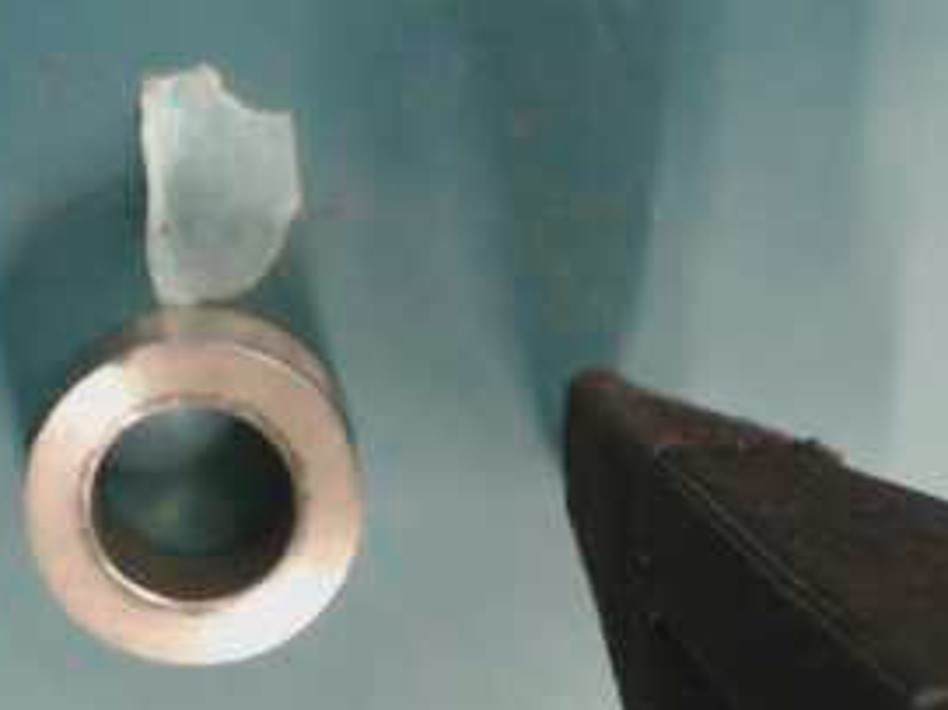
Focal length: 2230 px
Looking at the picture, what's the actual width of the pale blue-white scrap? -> 1.2 centimetres
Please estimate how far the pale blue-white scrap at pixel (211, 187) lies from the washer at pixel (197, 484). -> 2.3 centimetres
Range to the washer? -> 17.2 centimetres
